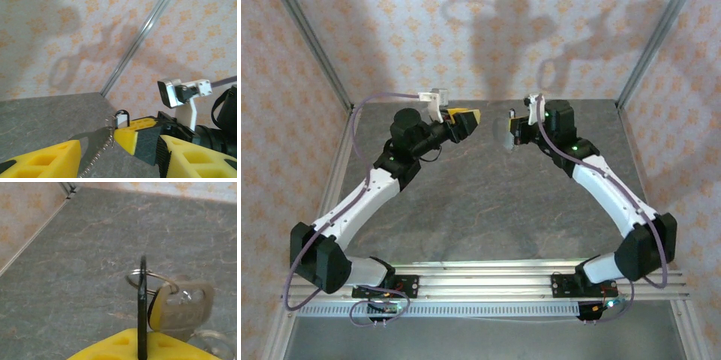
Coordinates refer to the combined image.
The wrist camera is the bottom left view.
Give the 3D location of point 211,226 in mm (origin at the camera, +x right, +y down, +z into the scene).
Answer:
(190, -90, 485)

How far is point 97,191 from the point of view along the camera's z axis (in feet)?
2.408

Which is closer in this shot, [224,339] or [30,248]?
[224,339]

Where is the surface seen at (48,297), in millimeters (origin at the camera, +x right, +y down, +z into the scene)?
(-148, 55, 561)

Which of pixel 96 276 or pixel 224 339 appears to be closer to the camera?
pixel 224 339

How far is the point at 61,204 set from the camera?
85.5 cm

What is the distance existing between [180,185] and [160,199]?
0.201ft

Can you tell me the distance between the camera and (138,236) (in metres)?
0.554

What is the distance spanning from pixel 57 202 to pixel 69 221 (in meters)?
0.185

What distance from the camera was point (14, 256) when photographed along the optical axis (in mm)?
711

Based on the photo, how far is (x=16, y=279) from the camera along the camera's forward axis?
0.645 metres

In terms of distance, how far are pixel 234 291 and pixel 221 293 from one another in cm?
2.0

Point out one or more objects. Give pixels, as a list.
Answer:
- thin wire keyring [151, 280]
- silvery grey key [183, 305]
- thin black tag [143, 296]

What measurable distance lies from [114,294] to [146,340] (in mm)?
417

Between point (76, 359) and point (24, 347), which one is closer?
point (76, 359)

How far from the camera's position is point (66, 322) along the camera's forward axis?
0.501 m

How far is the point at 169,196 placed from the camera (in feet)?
1.935

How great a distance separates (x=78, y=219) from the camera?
2.262ft
